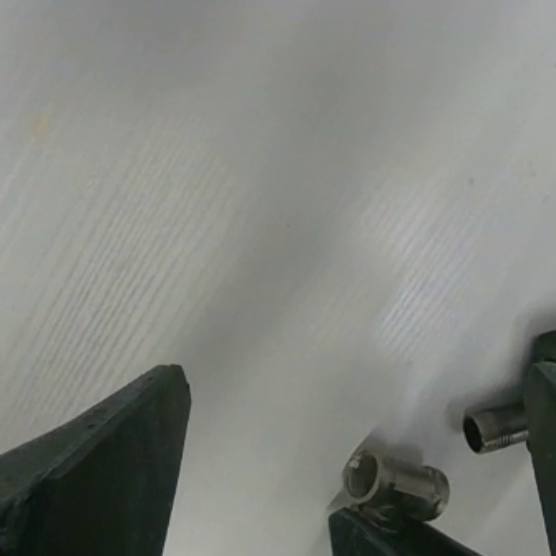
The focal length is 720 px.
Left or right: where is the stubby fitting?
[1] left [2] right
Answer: [2]
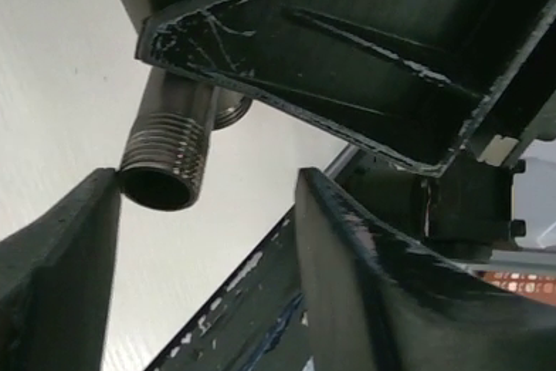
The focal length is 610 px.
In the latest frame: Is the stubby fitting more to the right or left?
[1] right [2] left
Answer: [2]
